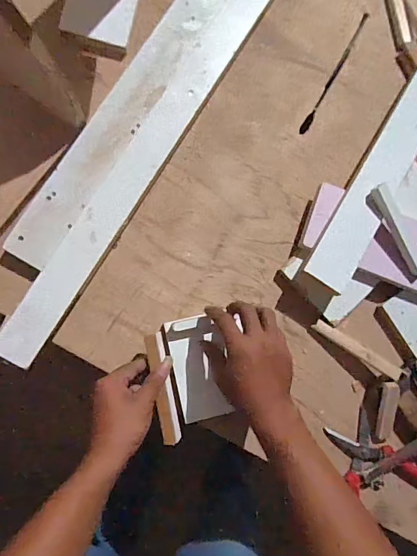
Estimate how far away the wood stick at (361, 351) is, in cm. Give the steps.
Endpoints: (313, 324), (400, 378)
Actual size ≈ 14.9 cm
Size in the image = √((400 - 313)² + (378 - 324)²) = 102 px
Focal length ≈ 390 px
Depth = focal length · actual size / size in the image = 390 · 14.9 / 102 = 57.0 cm
